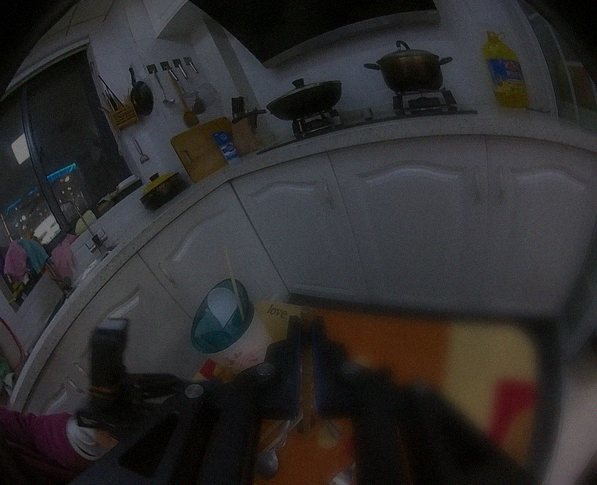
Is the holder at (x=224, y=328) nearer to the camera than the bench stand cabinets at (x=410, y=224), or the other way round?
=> holder
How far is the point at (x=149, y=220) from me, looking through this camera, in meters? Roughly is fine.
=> 0.72
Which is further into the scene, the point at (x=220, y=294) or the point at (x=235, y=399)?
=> point at (x=220, y=294)
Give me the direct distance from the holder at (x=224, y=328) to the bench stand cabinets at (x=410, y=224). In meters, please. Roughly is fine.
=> 0.58
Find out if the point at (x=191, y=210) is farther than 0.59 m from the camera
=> yes
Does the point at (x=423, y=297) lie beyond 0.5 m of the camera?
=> yes
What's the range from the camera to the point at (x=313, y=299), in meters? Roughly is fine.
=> 1.17
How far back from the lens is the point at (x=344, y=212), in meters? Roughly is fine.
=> 0.72
